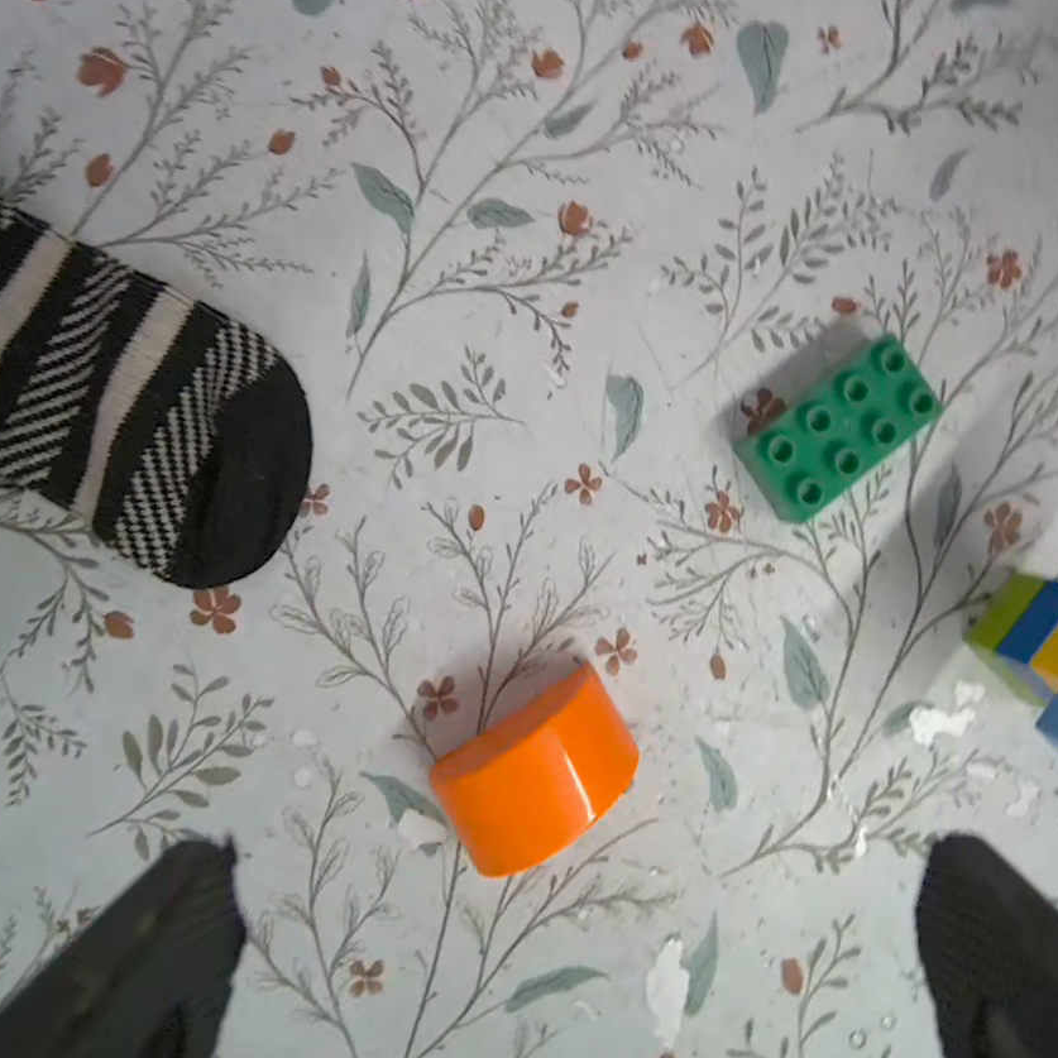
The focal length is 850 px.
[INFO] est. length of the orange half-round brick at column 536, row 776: 59 mm
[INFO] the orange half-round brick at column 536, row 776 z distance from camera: 258 mm
